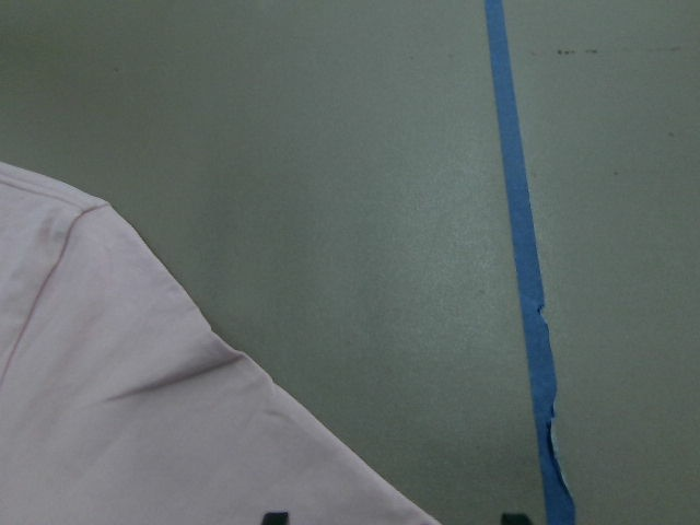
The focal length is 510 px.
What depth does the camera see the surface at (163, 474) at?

Around 7.4 in.

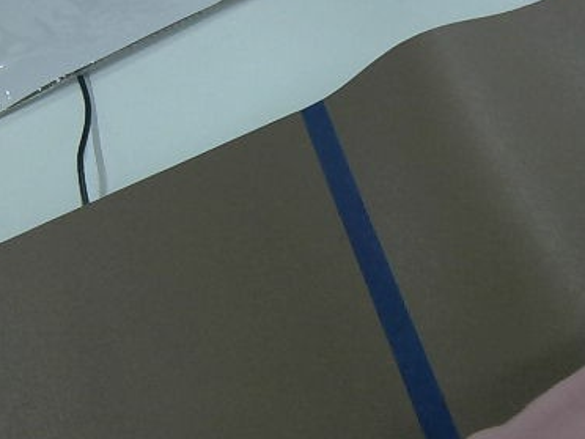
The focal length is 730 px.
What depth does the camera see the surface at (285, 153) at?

Around 11.3 in.

